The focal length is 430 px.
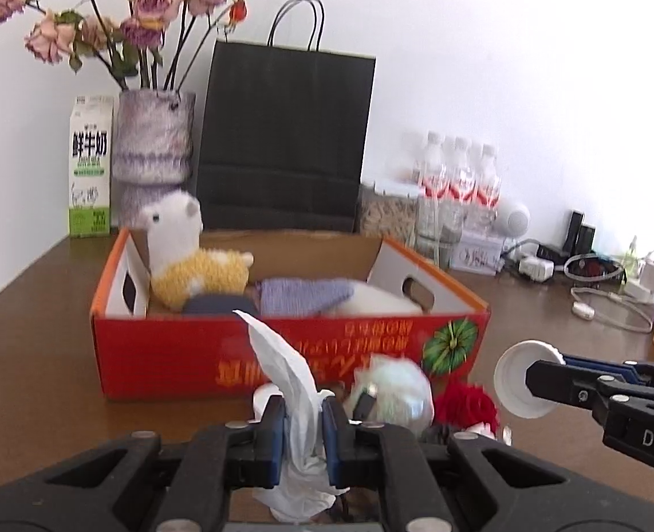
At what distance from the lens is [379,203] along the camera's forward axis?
0.693 metres

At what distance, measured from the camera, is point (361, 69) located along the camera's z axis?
0.610m

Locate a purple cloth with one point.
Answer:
[303,294]

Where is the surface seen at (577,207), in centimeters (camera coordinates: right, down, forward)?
(59.4, -14.9, 88.6)

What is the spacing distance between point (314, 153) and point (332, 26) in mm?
259

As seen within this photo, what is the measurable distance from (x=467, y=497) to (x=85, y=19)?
73.6 cm

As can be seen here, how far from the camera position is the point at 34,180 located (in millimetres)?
670

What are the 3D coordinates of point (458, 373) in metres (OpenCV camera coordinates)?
(0.123, 0.098, 0.377)

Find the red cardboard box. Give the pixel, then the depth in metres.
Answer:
(194, 351), 0.281 metres

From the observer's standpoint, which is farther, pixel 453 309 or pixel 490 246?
pixel 490 246

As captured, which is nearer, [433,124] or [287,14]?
[287,14]

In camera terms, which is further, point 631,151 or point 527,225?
point 631,151

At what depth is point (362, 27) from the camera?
2.264 feet

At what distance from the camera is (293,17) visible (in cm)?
65.6

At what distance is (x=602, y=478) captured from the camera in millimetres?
257

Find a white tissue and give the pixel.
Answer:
(286, 370)

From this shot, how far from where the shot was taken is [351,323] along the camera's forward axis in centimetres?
31.3

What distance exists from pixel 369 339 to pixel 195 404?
0.140 meters

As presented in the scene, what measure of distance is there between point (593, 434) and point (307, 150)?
0.540m

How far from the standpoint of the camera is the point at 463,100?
765 millimetres
